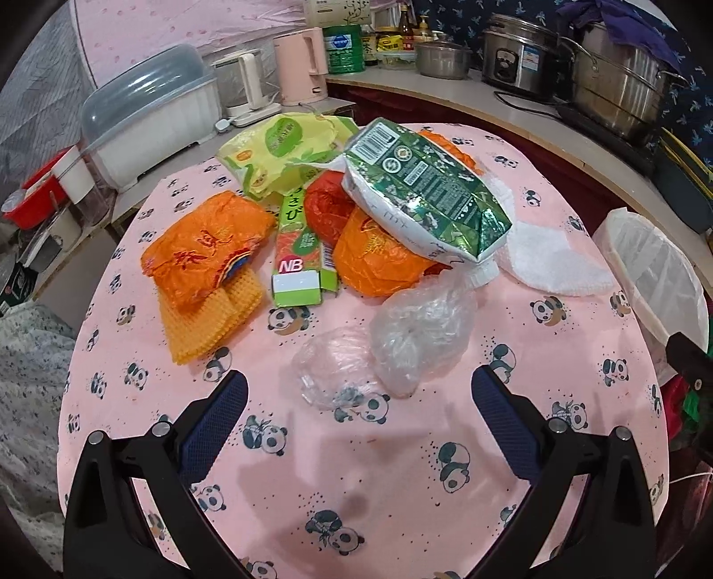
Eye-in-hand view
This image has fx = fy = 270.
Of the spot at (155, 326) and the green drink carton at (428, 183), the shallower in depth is the green drink carton at (428, 183).
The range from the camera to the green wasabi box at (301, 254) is 227 mm.
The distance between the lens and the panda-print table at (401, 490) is 132 mm.
